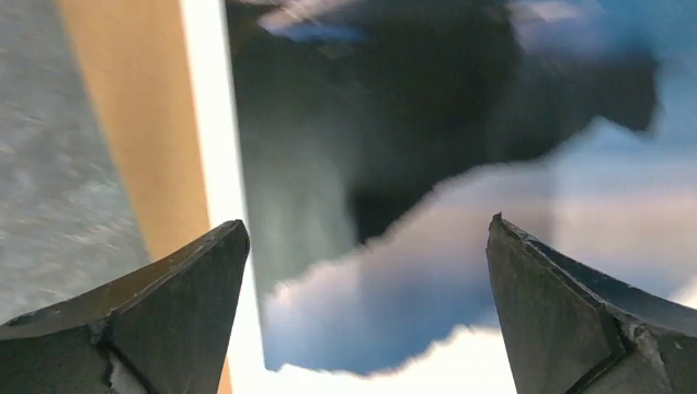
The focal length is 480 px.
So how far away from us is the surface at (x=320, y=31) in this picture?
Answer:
That's 0.207 metres.
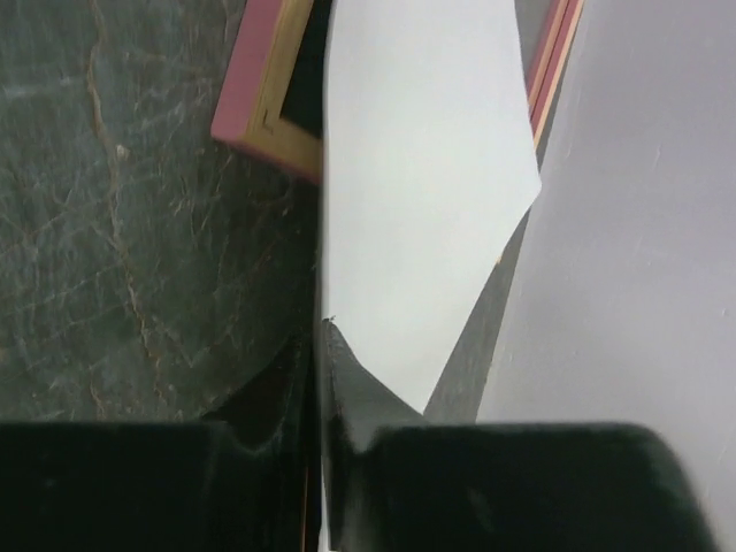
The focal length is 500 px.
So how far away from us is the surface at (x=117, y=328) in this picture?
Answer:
That's 0.179 metres.
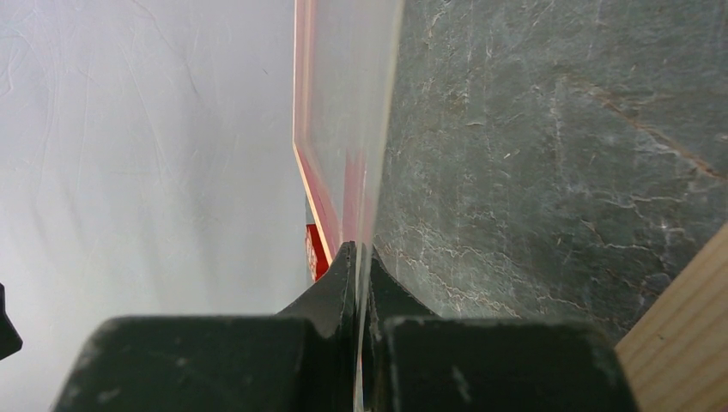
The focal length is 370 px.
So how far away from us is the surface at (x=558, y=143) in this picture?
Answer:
That's 0.105 metres.
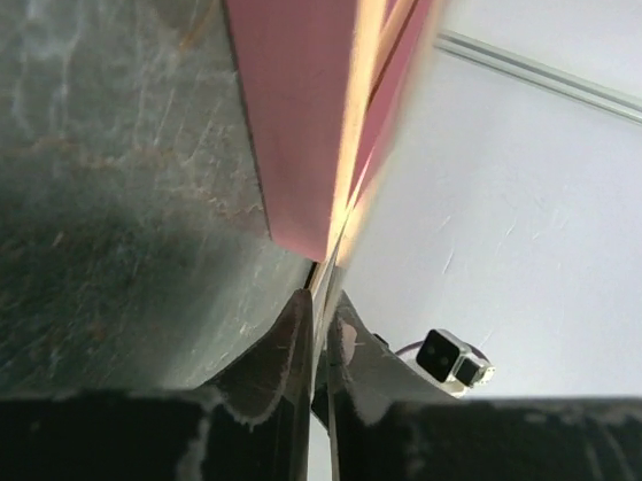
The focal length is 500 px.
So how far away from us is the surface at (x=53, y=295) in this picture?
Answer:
That's 0.060 metres.
